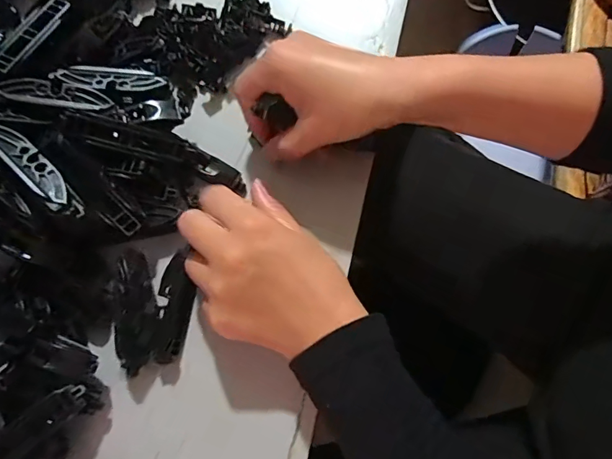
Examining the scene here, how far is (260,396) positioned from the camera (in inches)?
11.93

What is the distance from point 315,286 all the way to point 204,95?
18.1 centimetres

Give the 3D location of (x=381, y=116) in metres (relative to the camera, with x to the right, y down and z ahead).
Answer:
(0.046, -0.069, 0.270)

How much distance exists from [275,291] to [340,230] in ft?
0.33

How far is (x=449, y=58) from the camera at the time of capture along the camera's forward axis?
262 mm

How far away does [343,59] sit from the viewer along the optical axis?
269mm

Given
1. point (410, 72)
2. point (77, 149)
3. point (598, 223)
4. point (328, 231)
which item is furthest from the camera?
point (598, 223)

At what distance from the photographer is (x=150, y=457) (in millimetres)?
306

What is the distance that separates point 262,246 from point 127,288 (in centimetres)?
10.7

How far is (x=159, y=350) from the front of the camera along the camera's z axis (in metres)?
0.30

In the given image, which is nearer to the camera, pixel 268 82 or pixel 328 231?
pixel 268 82

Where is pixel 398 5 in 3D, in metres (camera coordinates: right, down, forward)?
(0.073, -0.177, 0.350)

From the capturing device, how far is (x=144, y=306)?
0.30 meters

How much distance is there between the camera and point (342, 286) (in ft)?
0.90

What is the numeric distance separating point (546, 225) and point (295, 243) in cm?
26.7

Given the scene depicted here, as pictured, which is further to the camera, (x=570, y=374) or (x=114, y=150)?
(x=570, y=374)

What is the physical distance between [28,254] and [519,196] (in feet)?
1.34

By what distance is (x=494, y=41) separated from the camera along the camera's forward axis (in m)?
0.80

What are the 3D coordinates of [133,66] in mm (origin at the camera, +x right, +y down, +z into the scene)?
(-128, -121, 345)

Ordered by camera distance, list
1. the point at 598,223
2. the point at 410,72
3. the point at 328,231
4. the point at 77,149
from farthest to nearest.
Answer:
1. the point at 598,223
2. the point at 328,231
3. the point at 77,149
4. the point at 410,72

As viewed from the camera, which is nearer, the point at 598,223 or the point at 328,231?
the point at 328,231

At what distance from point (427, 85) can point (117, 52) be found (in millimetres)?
236

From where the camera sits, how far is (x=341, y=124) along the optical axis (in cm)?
27.6
